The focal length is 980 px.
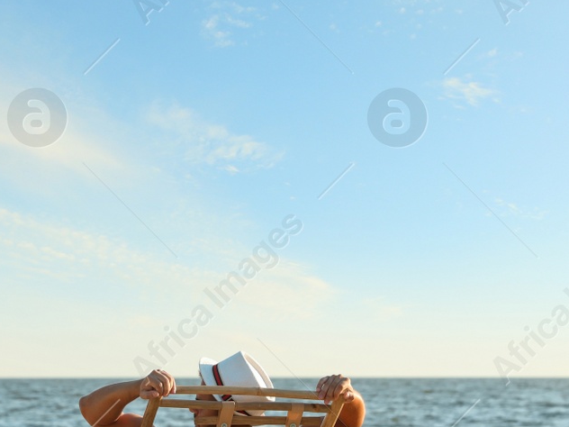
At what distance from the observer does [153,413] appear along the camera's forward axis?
12.3 ft

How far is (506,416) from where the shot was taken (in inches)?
1305

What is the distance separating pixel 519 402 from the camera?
47.2m

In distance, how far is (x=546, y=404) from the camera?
43337mm

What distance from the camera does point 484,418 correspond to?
105 feet

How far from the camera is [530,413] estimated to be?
35.0 metres

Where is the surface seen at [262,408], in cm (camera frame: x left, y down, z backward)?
(9, 78, -387)

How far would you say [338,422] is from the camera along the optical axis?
14.0ft

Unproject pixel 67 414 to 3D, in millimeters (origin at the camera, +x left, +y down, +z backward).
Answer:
(7618, 7098, -33692)

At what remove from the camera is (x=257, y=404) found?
3856 millimetres

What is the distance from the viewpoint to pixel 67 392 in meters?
63.3
